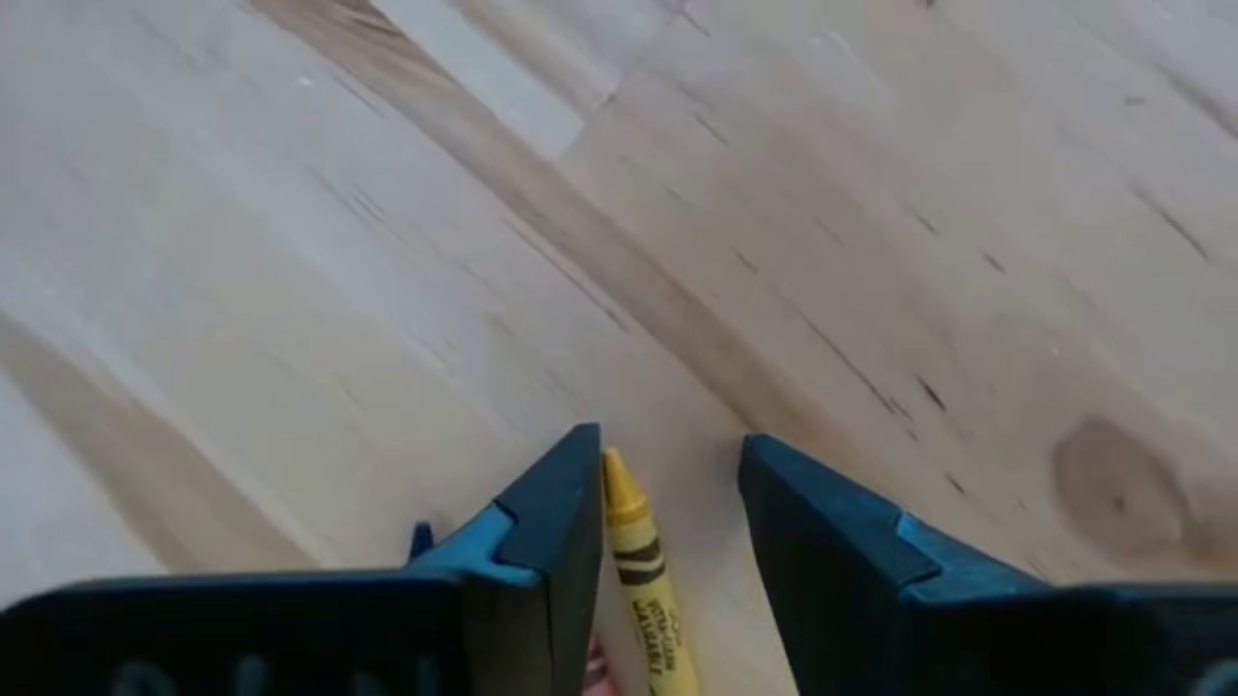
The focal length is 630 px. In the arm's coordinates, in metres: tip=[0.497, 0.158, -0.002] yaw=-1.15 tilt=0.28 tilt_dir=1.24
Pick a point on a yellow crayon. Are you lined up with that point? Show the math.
Yellow crayon: pixel (637, 569)
Where the gripper would land: (690, 456)
Gap right in the picture ~ -0.008 m
Gap up in the picture ~ -0.017 m
Picture right, in the arm's axes = (cos(yaw), sin(yaw)) = (cos(-1.15), sin(-1.15)) = (0.408, -0.913)
Picture up, in the arm's axes = (-sin(yaw), cos(yaw)) = (0.913, 0.408)
Move = gap right * picture right + gap up * picture up = -0.008 * (0.408, -0.913) + (-0.017) * (0.913, 0.408) = (-0.019, 0.000) m
New position = tip + move = (0.497, 0.158) + (-0.019, 0.000) = (0.478, 0.158) m
Distance to move = sqrt((-0.019)**2 + 0.000**2) = 0.019 m
Lined up (within 0.02 m)? 0.019 < 0.02, so yes
